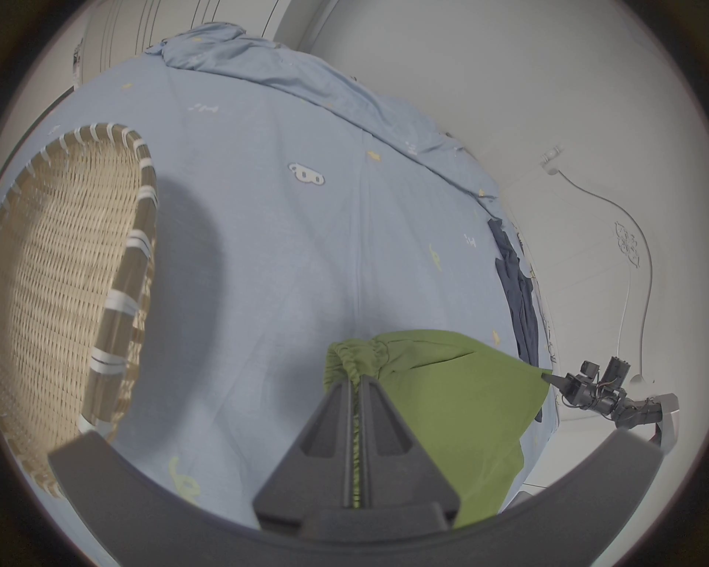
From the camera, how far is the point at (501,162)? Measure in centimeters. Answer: Somewhere near 104.9 centimeters.
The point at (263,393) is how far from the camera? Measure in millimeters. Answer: 125 millimeters or so.
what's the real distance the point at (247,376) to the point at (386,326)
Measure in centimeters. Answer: My estimate is 14.4 centimeters.
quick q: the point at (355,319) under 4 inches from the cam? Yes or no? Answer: No.
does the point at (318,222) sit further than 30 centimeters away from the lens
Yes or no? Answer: No.
